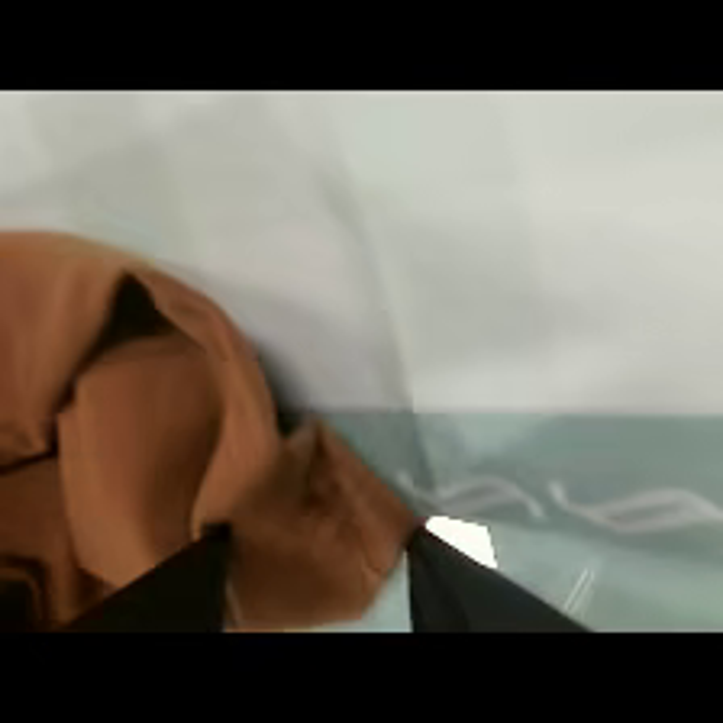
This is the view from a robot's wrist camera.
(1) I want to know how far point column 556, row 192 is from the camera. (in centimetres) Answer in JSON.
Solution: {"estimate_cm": 10.8}
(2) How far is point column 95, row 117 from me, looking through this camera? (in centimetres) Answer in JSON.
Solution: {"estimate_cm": 15.1}
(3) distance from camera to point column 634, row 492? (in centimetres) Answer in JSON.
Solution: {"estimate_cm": 12.5}
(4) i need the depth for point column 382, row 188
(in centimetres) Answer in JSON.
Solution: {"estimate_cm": 12.3}
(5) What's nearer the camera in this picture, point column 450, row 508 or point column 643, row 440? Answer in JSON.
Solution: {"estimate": "point column 643, row 440"}
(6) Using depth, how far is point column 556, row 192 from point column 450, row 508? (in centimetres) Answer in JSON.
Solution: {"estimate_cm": 6.7}
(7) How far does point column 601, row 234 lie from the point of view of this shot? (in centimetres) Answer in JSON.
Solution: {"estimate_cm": 10.7}
